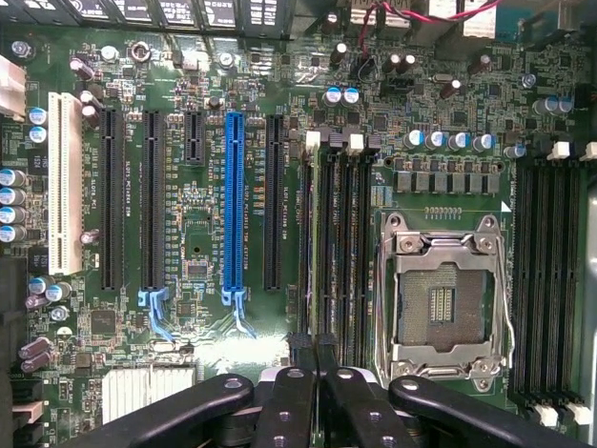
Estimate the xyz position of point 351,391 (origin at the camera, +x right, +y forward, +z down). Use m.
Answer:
(0.014, 0.097, 0.044)

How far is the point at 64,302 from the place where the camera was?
19.0 cm

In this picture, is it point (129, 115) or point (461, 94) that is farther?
point (461, 94)

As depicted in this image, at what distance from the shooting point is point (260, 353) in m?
0.20

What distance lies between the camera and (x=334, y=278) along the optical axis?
20.4cm

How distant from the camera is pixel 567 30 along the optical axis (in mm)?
194

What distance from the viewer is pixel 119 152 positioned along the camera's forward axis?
0.19m

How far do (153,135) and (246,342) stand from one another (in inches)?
4.67

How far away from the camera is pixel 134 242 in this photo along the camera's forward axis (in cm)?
19.4

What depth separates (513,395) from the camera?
8.52 inches

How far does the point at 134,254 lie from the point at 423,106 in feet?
0.58

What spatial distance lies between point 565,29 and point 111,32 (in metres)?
0.23

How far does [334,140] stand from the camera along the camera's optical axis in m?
0.19

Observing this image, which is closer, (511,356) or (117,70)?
(117,70)

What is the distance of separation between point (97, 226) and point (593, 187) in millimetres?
282

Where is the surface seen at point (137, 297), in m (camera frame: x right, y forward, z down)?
(-0.084, 0.195, 0.039)

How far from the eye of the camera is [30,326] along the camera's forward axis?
0.19 metres

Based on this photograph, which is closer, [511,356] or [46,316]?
[46,316]

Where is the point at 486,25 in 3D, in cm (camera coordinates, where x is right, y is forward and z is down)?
(9.2, 18.2, -9.7)

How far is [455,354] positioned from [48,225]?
0.751ft

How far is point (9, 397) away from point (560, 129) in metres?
0.32
